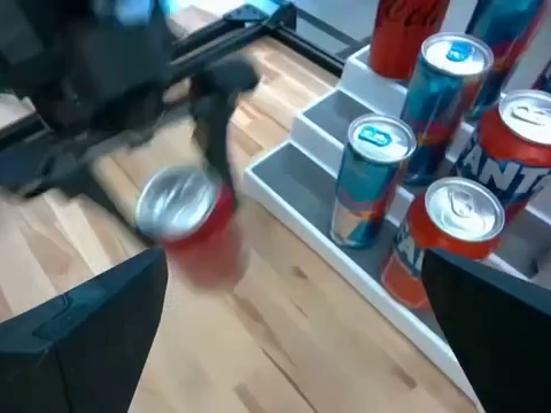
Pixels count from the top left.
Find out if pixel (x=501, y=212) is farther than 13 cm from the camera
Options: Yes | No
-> Yes
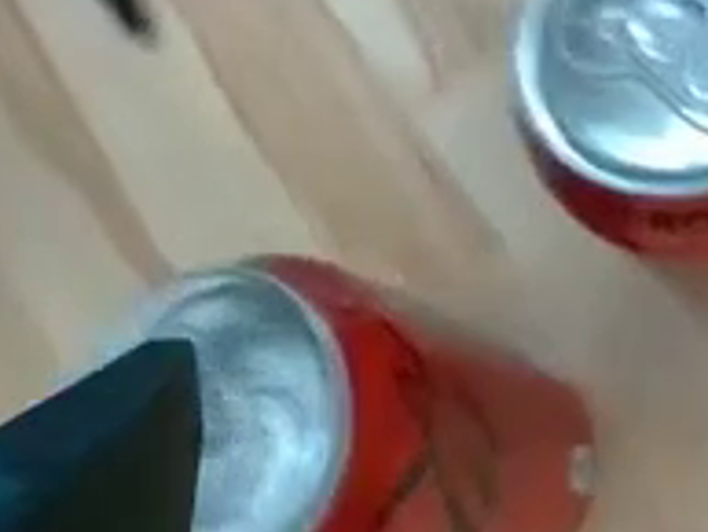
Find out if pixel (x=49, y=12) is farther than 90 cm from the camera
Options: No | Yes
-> No
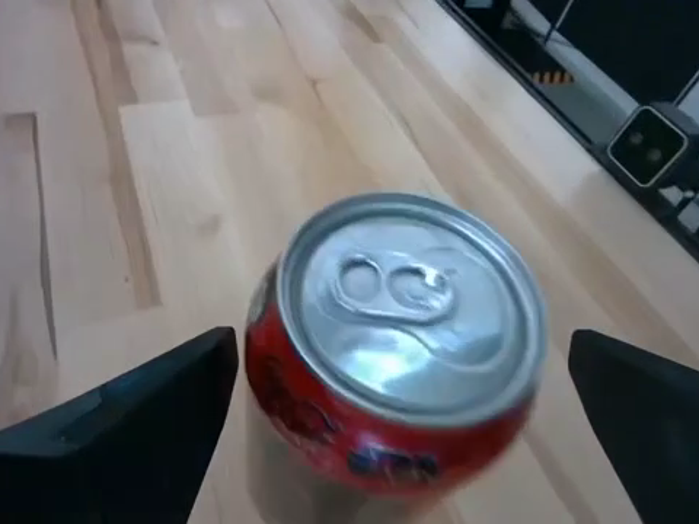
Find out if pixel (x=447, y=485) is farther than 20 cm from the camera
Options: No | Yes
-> No
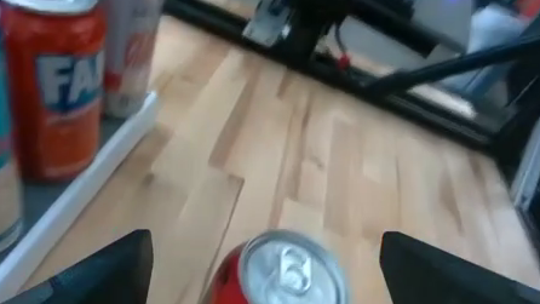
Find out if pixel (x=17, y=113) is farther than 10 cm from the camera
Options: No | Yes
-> Yes
